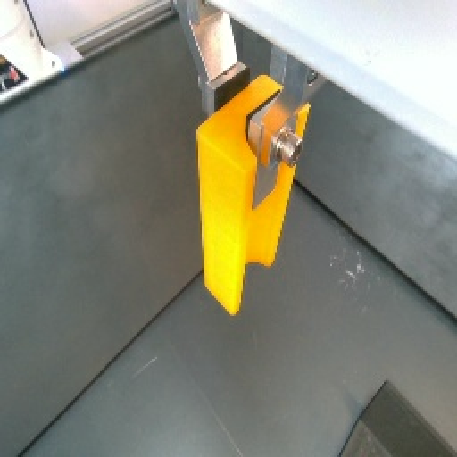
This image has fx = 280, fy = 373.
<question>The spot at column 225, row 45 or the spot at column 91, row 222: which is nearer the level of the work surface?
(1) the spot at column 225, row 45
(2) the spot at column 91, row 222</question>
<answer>2</answer>
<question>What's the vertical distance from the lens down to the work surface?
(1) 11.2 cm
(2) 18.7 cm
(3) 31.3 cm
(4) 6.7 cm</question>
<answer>3</answer>
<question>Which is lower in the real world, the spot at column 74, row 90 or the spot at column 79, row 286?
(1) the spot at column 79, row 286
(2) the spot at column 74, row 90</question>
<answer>1</answer>
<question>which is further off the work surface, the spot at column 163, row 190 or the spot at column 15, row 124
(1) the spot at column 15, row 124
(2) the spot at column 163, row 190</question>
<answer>1</answer>
